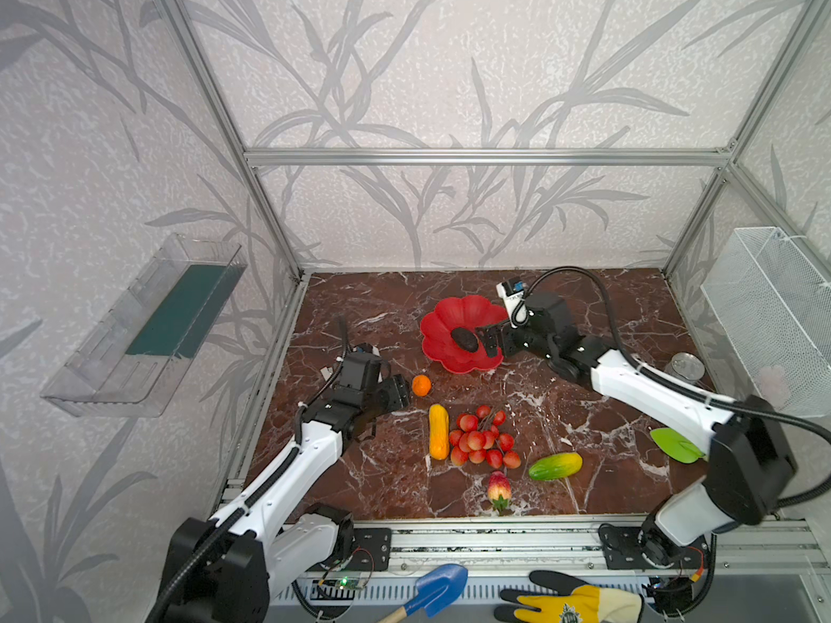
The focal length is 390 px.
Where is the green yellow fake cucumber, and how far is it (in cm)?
(554, 465), 81.9 cm
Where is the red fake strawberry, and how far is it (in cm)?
(499, 490), 78.3 cm
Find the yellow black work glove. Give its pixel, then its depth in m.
(548, 588), 0.709 m
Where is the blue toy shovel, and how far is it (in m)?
(438, 586), 0.716 m
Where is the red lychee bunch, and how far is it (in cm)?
(478, 439), 81.1 cm
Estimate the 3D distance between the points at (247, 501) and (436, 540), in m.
0.448
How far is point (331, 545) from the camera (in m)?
0.633
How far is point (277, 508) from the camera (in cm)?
45.9
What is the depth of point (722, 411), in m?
0.465
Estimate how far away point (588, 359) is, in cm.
59.7
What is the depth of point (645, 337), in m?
1.085
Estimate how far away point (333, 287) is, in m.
1.197
